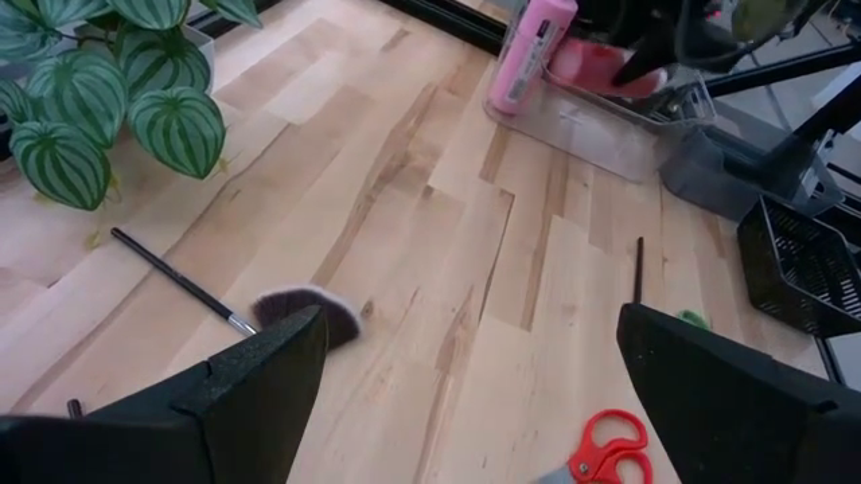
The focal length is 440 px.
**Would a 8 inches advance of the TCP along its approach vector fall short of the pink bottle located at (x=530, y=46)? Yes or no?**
Yes.

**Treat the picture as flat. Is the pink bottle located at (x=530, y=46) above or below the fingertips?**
The pink bottle located at (x=530, y=46) appears above the fingertips in the picture.

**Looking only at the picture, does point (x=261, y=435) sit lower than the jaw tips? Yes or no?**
Yes.

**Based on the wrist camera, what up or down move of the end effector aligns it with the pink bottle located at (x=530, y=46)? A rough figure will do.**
4 inches up in the tool frame.

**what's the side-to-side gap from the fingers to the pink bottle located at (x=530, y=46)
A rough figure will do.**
Estimate: 4 inches right.

